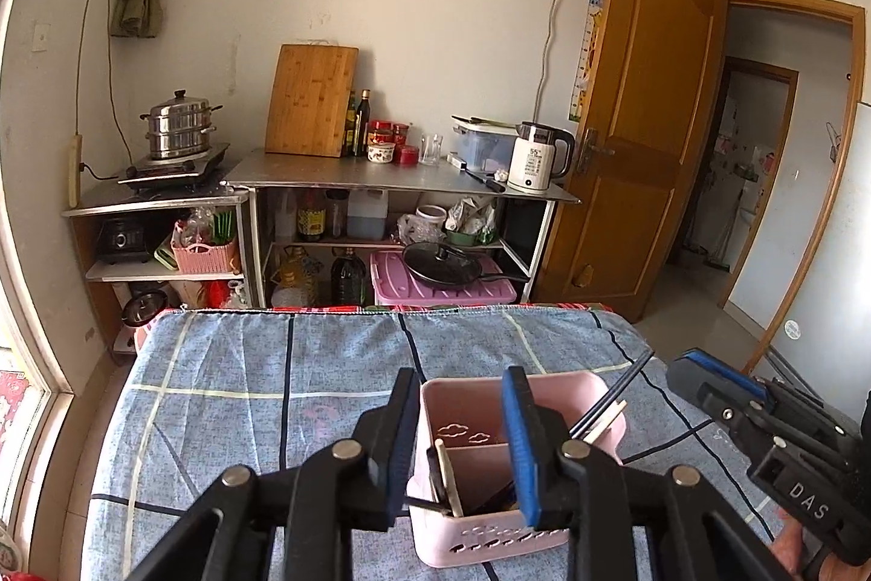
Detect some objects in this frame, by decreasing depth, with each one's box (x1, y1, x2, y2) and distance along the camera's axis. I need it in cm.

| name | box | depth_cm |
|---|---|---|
| dark glass bottle | [331, 247, 367, 305] | 153.2 |
| clear plastic container | [347, 189, 389, 241] | 141.1 |
| clear plastic container | [326, 189, 349, 238] | 137.4 |
| pink storage box | [370, 250, 517, 307] | 135.5 |
| clear plastic container | [453, 124, 517, 172] | 134.7 |
| black frying pan | [402, 242, 528, 290] | 134.5 |
| dark glass bottle | [354, 89, 371, 157] | 129.4 |
| clear plastic container | [274, 188, 297, 242] | 129.3 |
| white electric kettle | [508, 122, 575, 192] | 119.7 |
| wooden cutting board | [265, 44, 358, 157] | 117.8 |
| pink plastic basket | [172, 240, 241, 274] | 95.6 |
| pink storage box | [407, 371, 626, 568] | 27.2 |

